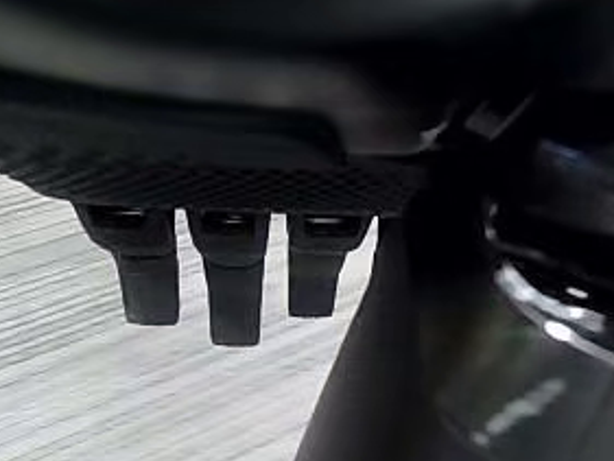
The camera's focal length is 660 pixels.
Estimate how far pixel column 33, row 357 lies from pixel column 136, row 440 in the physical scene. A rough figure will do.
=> about 11 centimetres
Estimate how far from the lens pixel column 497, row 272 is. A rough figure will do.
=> about 6 centimetres
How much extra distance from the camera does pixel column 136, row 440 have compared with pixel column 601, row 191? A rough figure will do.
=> about 49 centimetres
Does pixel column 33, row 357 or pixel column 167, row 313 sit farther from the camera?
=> pixel column 33, row 357
